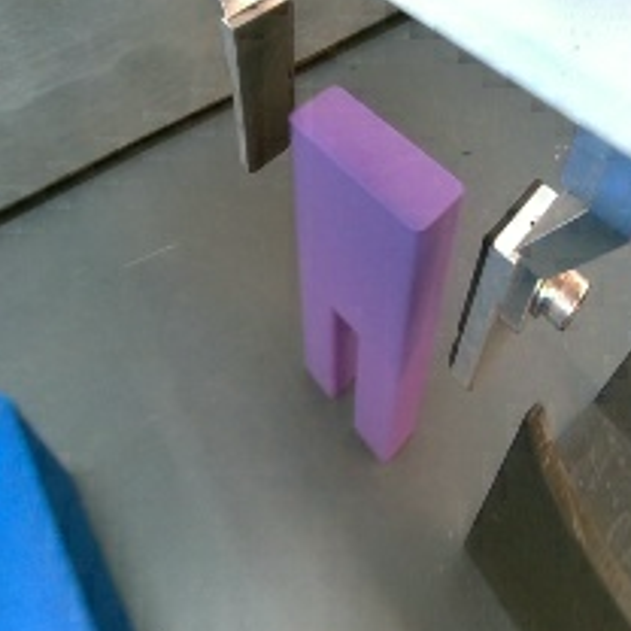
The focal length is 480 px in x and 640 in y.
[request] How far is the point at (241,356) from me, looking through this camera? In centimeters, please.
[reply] Approximately 22.6 cm
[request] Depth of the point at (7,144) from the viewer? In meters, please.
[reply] Approximately 0.270 m
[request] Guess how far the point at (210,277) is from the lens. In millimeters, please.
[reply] Approximately 251 mm
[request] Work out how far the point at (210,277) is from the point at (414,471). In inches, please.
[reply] Approximately 5.0 in
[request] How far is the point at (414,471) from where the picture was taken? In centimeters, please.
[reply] Approximately 19.5 cm
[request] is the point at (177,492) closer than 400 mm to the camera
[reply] Yes
